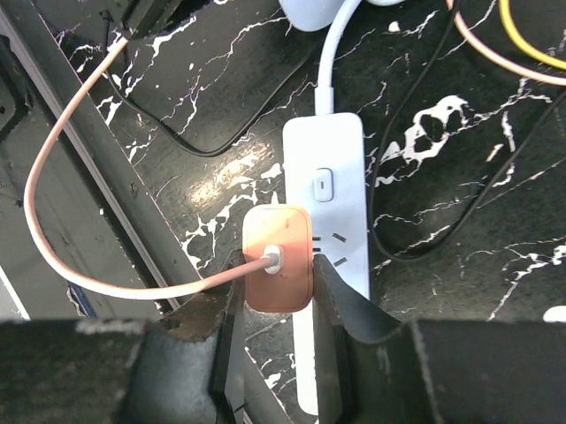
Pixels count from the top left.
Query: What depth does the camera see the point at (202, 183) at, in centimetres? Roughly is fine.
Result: 24 centimetres.
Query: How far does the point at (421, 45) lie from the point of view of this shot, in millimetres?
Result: 195 millimetres.
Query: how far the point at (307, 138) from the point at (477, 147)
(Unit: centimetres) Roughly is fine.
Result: 9 centimetres.
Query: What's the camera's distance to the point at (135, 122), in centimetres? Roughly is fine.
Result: 25 centimetres.
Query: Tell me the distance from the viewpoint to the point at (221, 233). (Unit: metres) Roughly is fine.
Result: 0.24 metres.
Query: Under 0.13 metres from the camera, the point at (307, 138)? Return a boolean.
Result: False
